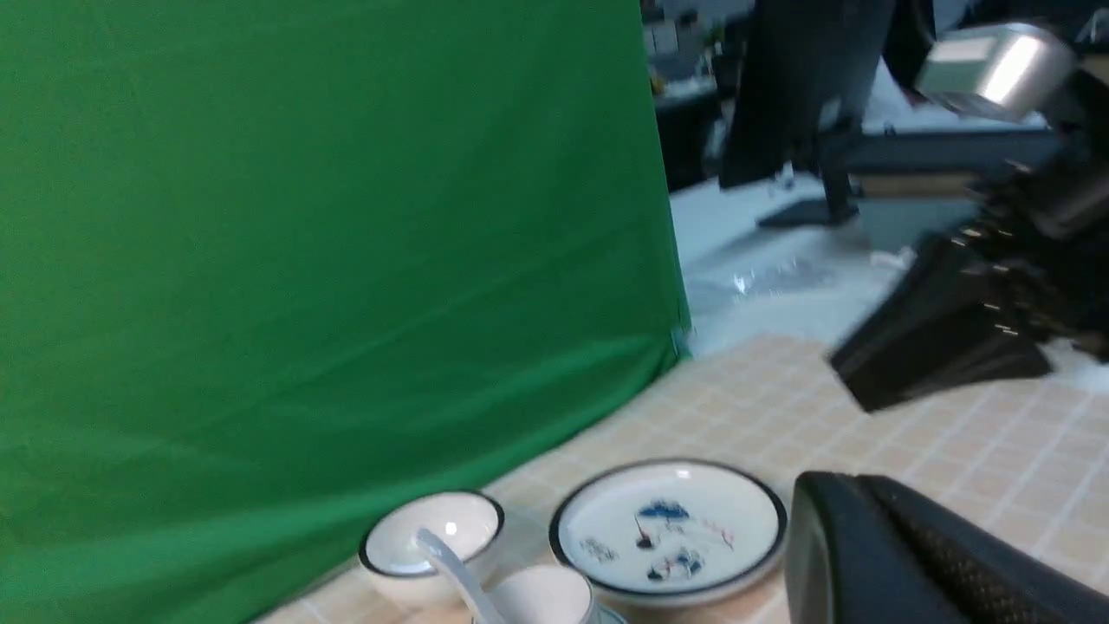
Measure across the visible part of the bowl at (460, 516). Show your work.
Real span: about 11.0 cm
Edge pixels: (371, 583), (504, 514)
Span in pixels = sqrt((504 - 371)^2 + (583 - 514)^2) = 150 px
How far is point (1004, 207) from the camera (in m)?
0.31
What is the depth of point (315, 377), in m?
0.66
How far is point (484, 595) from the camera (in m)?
0.45
